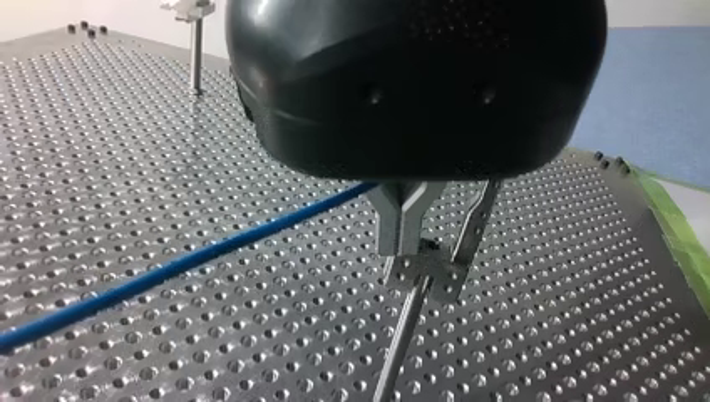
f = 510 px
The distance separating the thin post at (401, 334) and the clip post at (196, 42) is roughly 0.491 m.
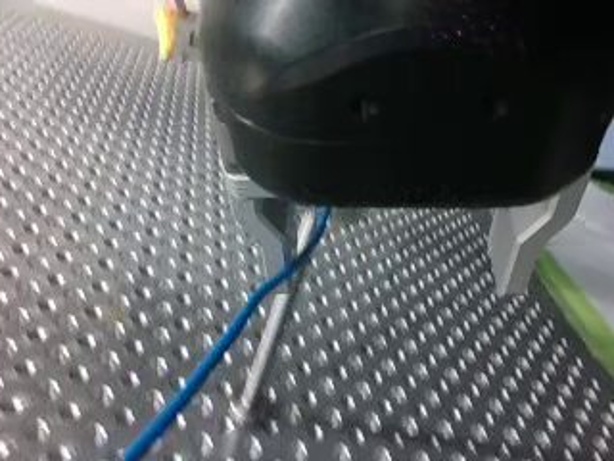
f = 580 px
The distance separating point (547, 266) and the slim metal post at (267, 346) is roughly 0.357 m.
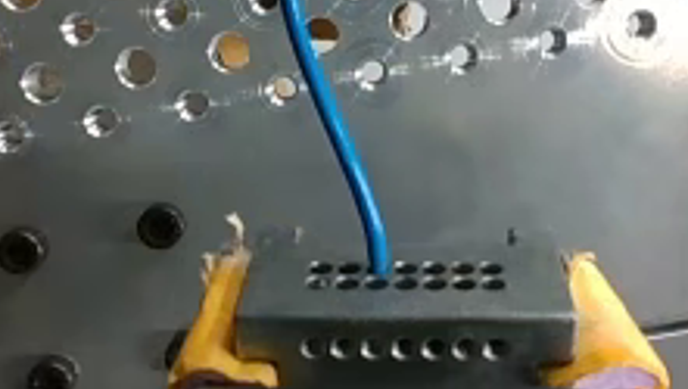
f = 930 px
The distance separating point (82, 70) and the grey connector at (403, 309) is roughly 0.119 m.
